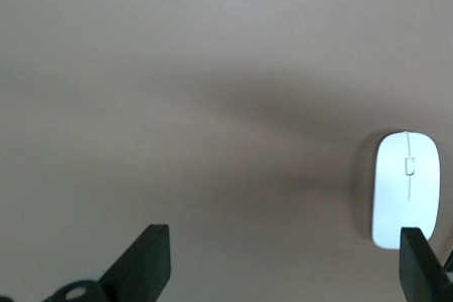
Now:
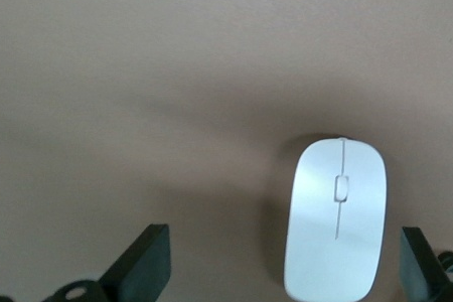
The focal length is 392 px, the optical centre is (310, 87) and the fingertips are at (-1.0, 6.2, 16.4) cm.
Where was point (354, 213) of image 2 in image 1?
[419, 182]
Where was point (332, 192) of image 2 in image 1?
[403, 169]
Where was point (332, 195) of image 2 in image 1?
[403, 171]
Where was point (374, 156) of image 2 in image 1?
[429, 142]
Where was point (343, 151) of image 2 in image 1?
[408, 141]
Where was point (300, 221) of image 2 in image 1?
[382, 191]
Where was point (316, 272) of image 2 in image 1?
[395, 225]
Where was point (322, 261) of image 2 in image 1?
[399, 216]
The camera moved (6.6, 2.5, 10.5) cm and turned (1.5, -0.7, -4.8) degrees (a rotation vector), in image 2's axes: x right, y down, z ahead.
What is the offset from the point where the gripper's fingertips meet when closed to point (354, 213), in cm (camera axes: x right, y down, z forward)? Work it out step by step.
In image 1: (419, 182)
Lens distortion: small
Without the rotation = (419, 182) rotated by (-1.5, 0.7, 4.8) degrees = (416, 202)
Parallax in x = 416 - 354 = 62 px
Pixels from centre = 416 - 310 = 106 px
Depth = (focal length * move right - pixels from centre * move ahead) / parallax = (392 * 6.6 - 106 * 10.5) / 62 = (2587.2 - 1113) / 62 = 1474.2 / 62 = 23.8 cm
Right of the camera = (x - centre x) * depth / focal length = (354 - 310) * 23.8 / 392 = 2.7 cm
Down from the camera = (y - centre y) * depth / focal length = (213 - 87) * 23.8 / 392 = 7.7 cm
From the fingertips = (right, down, depth) - fingertips = (2.7, 7.7, 23.8) - (-1.0, 6.2, 16.4) = (3.7, 1.5, 7.4) cm
Between the fingers? no
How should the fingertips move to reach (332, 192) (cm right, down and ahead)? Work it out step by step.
In image 1: (403, 169)
Lens distortion: small
Without the rotation = (403, 169) rotated by (-1.5, 0.7, 4.8) degrees = (401, 188)
Parallax in x = 401 - 332 = 69 px
Pixels from centre = 401 - 310 = 91 px
Depth = (focal length * move right - pixels from centre * move ahead) / parallax = (392 * 6.6 - 91 * 10.5) / 69 = (2587.2 - 955.5) / 69 = 1631.7 / 69 = 23.6 cm
Right of the camera = (x - centre x) * depth / focal length = (332 - 310) * 23.6 / 392 = 1.3 cm
Down from the camera = (y - centre y) * depth / focal length = (192 - 87) * 23.6 / 392 = 6.3 cm
From the fingertips = (right, down, depth) - fingertips = (1.3, 6.3, 23.6) - (-1.0, 6.2, 16.4) = (2.3, 0.1, 7.2) cm
Between the fingers? no
